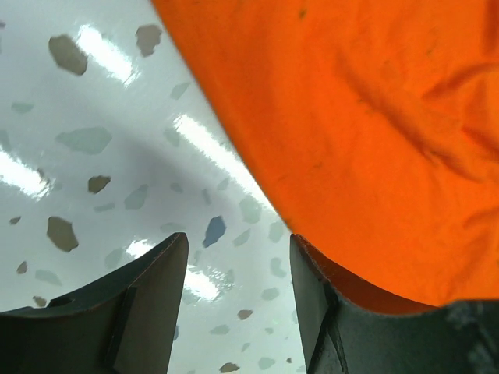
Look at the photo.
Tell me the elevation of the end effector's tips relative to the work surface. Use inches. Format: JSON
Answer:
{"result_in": 1.9}
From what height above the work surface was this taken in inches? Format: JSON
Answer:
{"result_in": 7.1}
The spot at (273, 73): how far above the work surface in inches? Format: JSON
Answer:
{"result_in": 0.0}
